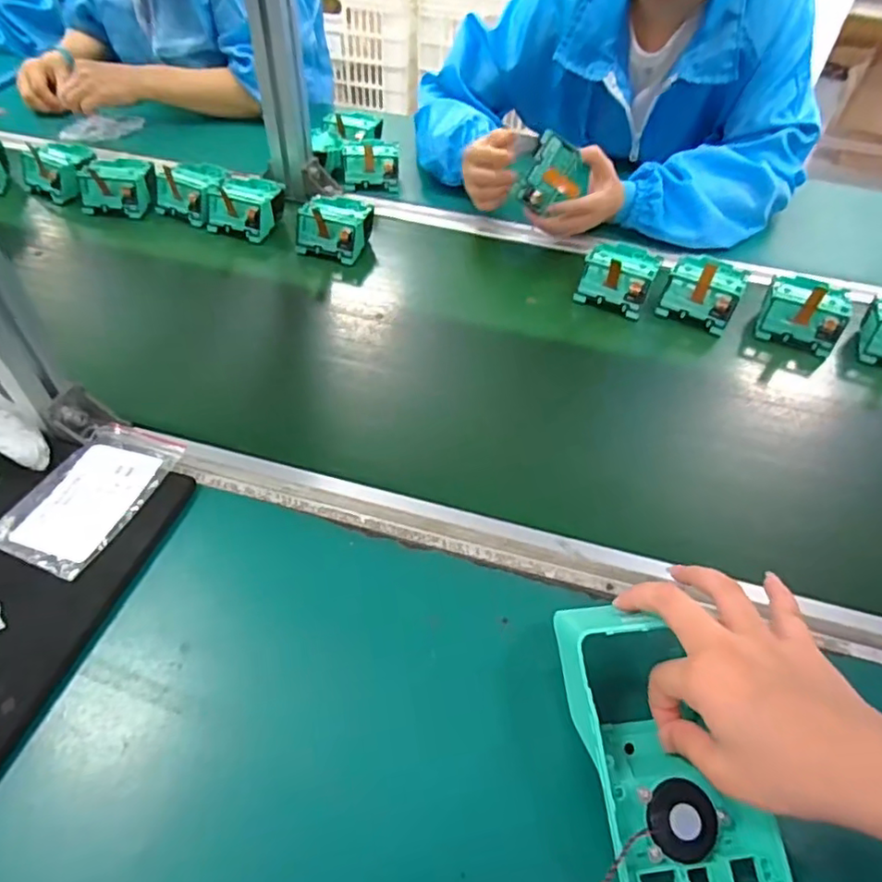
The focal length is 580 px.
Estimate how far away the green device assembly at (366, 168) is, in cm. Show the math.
Opposite edges: (341, 165), (399, 165)
Physical size ≈ 7.6 cm
Apparent size = 399 - 341 = 58 px
Depth = focal length · physical size / apparent size = 580 · 7.6 / 58 = 76.0 cm
